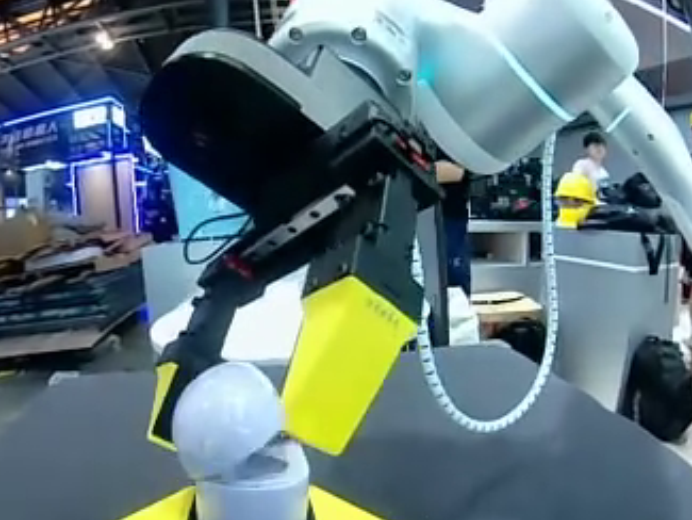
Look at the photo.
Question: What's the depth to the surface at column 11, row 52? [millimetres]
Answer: 4230 millimetres.

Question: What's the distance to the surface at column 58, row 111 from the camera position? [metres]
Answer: 4.487 metres.

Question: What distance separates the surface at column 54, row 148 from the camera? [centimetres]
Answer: 452.5 centimetres.

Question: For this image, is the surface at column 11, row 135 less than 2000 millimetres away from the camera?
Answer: No.

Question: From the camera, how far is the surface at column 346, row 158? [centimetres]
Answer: 15.4 centimetres.

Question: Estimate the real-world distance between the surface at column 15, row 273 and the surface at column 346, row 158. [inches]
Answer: 126.9 inches.

